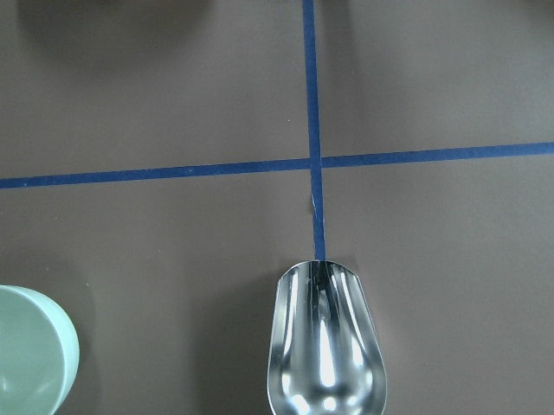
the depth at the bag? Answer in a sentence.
I'd need a view that shows the bag, and this one doesn't.
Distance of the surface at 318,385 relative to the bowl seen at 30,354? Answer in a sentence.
In the real scene, the bowl seen at 30,354 and the surface at 318,385 are separated by 27.8 centimetres, point to point.
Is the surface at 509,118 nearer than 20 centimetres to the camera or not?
no
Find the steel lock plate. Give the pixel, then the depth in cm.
I don't see any steel lock plate in this image.
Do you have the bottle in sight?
no
